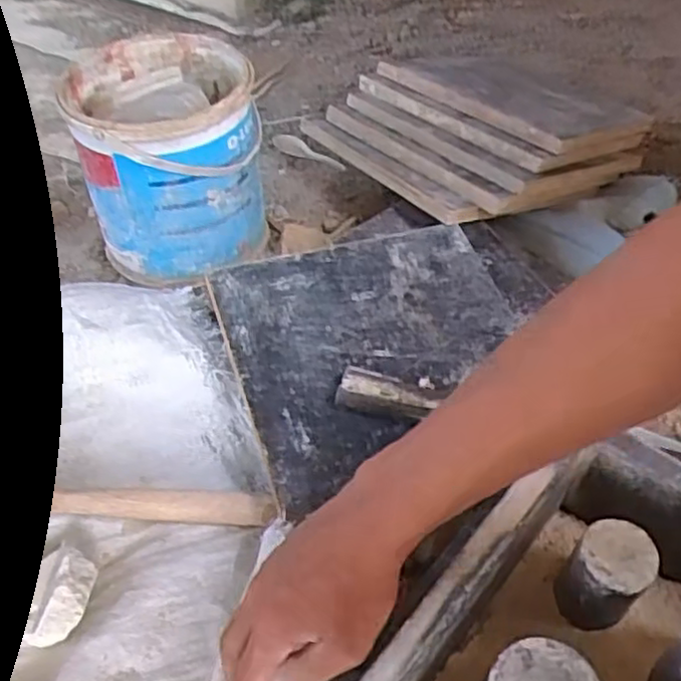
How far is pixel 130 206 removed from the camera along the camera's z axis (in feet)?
2.171

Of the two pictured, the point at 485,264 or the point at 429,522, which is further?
the point at 485,264

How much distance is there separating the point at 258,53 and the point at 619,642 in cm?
88.1

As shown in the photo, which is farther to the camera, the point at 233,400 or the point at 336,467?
the point at 233,400

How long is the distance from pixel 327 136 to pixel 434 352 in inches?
11.94

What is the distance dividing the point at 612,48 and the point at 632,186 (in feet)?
1.357

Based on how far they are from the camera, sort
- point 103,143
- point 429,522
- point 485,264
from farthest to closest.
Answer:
point 485,264 → point 103,143 → point 429,522

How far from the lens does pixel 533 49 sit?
1078mm

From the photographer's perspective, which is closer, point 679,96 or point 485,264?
point 485,264

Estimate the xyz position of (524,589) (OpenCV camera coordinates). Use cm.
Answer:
(12.2, 16.4, 47.9)

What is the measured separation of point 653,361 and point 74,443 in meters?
0.475

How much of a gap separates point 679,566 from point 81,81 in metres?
0.642

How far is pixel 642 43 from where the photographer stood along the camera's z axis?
111.0cm

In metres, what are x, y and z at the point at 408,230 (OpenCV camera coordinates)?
(0.064, -0.104, 0.688)

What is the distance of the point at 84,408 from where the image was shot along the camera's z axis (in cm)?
62.9

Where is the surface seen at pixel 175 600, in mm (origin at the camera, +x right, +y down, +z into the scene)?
(-118, 185, 517)

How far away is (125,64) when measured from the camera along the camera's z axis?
2.307 feet

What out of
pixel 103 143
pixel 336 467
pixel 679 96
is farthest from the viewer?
pixel 679 96

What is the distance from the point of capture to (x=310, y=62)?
104.1 centimetres

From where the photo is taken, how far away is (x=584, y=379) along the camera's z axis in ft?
1.013

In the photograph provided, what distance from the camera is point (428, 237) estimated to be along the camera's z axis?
67.8 centimetres

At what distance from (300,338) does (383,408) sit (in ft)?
0.317

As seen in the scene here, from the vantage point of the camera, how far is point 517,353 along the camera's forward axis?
13.32 inches
